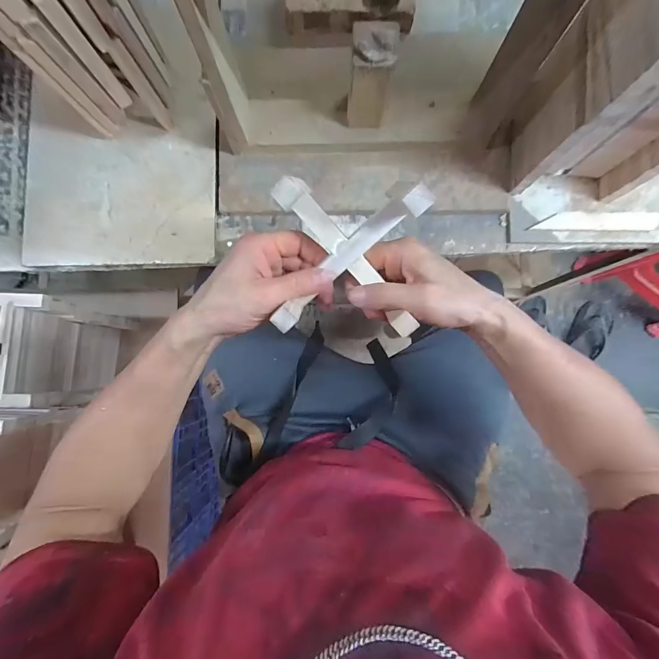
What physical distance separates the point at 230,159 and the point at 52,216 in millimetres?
291

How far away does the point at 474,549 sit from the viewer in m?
0.245

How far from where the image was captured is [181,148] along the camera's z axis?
548 millimetres

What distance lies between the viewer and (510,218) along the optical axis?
53.9 cm

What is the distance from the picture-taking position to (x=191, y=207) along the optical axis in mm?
538

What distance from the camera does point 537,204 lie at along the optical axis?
0.533 m

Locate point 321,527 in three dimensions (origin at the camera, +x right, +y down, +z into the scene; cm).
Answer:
(-0.6, 15.5, 26.8)

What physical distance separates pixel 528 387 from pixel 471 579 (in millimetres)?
198

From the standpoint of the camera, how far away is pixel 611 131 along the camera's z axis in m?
0.437

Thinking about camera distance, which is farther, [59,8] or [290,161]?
[290,161]

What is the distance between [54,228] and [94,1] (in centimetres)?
31.2

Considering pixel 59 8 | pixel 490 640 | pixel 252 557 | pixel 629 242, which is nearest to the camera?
pixel 490 640

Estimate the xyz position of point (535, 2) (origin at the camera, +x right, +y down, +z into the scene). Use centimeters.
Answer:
(22.3, -35.4, 37.1)

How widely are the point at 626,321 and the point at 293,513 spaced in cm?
131.1

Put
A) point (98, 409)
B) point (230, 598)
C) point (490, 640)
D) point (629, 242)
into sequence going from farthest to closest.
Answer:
point (629, 242)
point (98, 409)
point (230, 598)
point (490, 640)

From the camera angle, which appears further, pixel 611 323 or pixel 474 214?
pixel 611 323

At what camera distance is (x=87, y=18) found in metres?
0.365

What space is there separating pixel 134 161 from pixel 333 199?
12.52 inches

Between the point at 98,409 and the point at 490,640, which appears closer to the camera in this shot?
the point at 490,640

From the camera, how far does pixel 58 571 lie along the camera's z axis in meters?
0.233

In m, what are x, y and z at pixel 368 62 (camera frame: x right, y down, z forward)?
(0.047, -0.317, 0.408)

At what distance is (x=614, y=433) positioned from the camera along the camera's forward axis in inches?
12.22

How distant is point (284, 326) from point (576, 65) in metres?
0.462
